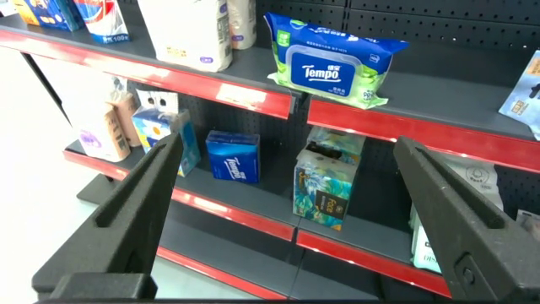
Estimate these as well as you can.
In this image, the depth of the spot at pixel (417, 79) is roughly 19.1 inches.
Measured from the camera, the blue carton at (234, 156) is 31.5 inches away.
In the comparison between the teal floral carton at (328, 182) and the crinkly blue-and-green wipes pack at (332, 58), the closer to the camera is the crinkly blue-and-green wipes pack.
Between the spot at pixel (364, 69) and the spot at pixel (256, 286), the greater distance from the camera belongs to the spot at pixel (256, 286).
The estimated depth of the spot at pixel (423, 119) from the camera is 15.8 inches.
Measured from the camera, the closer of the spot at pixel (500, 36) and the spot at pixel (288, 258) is the spot at pixel (500, 36).
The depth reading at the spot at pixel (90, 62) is 24.7 inches.
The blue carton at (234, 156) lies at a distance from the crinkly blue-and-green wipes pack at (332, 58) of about 18.6 inches.
